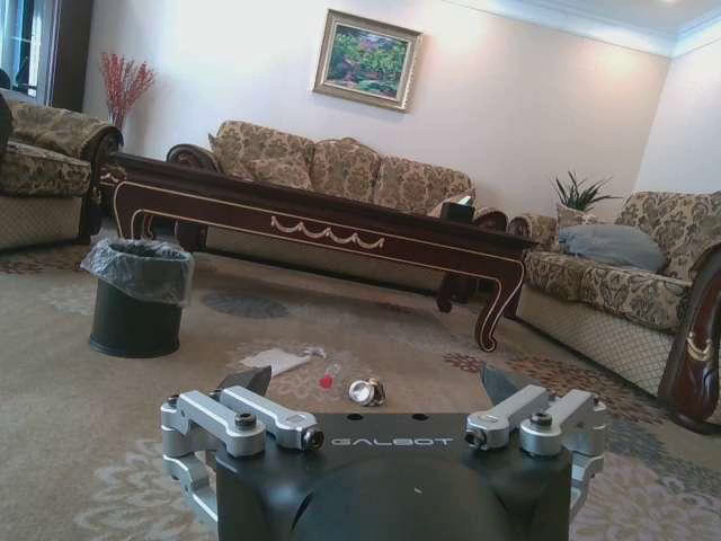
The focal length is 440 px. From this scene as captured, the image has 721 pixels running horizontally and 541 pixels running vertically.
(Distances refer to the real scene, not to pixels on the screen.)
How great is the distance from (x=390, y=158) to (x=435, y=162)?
0.49 m

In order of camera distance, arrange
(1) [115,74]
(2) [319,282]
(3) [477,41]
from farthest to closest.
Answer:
(3) [477,41], (1) [115,74], (2) [319,282]

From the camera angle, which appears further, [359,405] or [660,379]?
[660,379]

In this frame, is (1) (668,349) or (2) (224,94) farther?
(2) (224,94)

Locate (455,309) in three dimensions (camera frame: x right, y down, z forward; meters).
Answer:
(0.617, 0.221, 2.704)

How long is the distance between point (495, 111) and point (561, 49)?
0.77 m

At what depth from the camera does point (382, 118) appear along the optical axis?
3.69 meters

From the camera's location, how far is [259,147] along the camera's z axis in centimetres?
335.2

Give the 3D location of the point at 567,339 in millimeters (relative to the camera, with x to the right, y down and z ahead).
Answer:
(1032, 324, 2134)

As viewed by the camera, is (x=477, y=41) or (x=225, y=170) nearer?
(x=225, y=170)

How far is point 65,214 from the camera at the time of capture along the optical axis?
6.867 ft

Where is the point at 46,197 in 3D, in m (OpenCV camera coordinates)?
(-1.351, -0.331, 1.918)

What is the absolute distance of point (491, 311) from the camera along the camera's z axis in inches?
72.58

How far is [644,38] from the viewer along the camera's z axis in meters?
3.76

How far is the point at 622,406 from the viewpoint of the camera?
1516mm

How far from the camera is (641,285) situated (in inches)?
64.84

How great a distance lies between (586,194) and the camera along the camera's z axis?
3.55 metres

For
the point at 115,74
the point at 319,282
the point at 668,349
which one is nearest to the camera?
the point at 668,349

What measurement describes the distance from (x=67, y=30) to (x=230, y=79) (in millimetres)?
1153

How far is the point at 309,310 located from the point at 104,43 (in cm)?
306.1

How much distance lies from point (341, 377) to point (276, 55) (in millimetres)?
3136

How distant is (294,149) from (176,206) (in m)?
1.84

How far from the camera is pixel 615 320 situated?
1.81m
